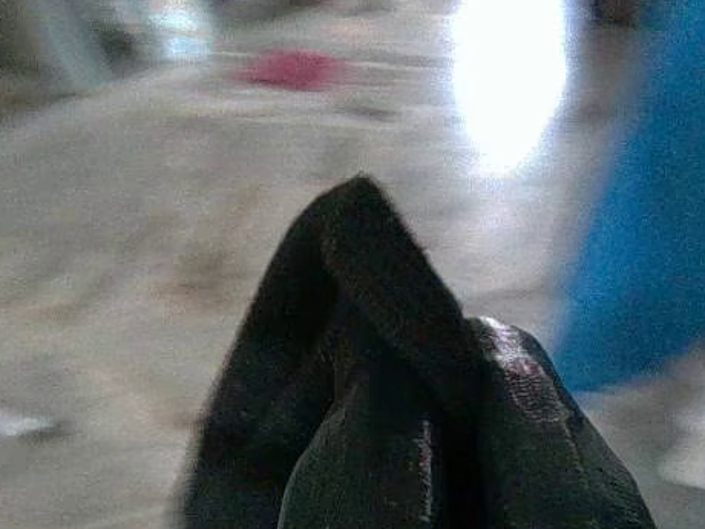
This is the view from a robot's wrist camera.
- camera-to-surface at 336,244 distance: 7.5 cm
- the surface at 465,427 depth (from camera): 6.7 cm
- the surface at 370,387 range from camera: 6.7 cm
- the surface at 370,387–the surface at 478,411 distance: 1.2 cm
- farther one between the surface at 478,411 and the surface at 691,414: the surface at 691,414
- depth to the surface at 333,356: 8.6 cm
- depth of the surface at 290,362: 10.1 cm
